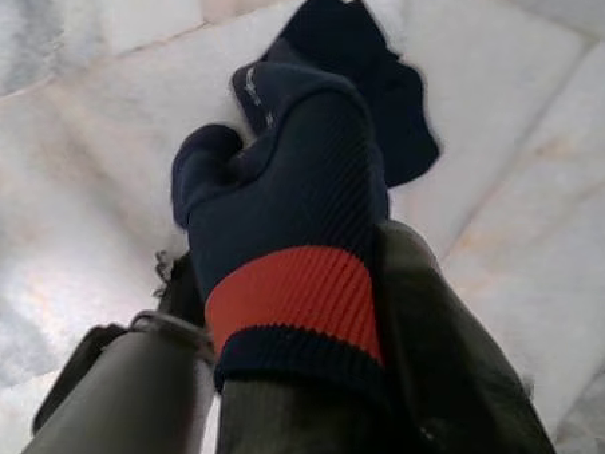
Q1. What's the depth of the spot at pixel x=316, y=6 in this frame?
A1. ~60.8 cm

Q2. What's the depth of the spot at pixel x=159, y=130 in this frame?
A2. ~61.0 cm

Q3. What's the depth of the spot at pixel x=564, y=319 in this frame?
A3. ~71.6 cm

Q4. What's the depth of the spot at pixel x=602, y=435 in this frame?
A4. ~75.5 cm

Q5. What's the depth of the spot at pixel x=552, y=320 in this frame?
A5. ~71.5 cm

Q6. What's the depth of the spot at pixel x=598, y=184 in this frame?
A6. ~69.0 cm

